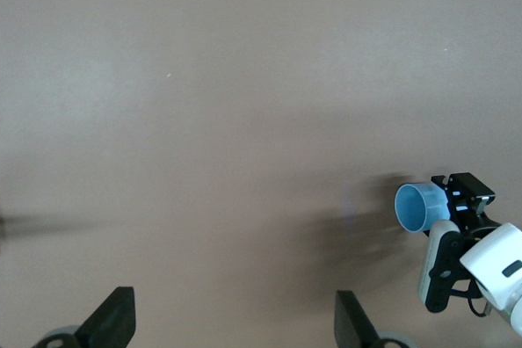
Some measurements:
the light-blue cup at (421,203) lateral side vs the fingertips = right
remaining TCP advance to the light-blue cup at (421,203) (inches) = 12.0
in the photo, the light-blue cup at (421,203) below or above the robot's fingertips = above
